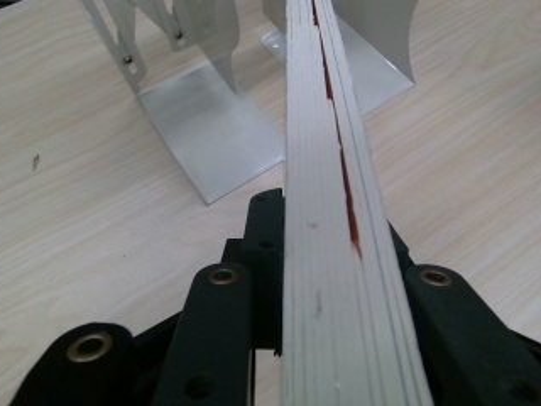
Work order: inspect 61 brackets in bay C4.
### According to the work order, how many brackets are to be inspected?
The work order specifies that 61 brackets are to be inspected.

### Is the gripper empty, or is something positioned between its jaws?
A long, pale object is positioned between the jaws of the gripper.

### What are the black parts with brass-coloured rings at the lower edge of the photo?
They appear to be the jaws of the gripper.

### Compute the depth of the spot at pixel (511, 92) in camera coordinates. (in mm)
327 millimeters

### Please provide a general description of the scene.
A pale, lined object with a reddish-brown streak along its upper side extends between two black gripper jaws. Behind it, bent grey metal pieces stand on a light surface with a wood-grain pattern.

